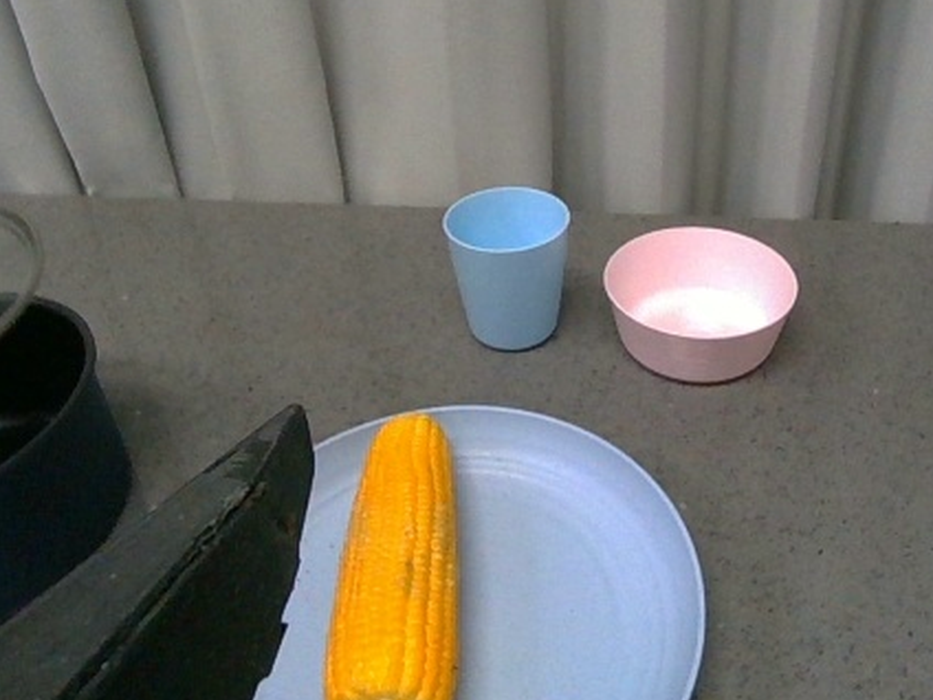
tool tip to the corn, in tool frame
That's 0.081 m to the left, 0.233 m down and 0.135 m forward.
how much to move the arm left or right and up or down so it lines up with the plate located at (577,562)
Move 0.011 m to the left and 0.273 m down to align with the plate located at (577,562).
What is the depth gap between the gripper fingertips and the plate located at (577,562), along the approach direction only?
0.204 m or so.
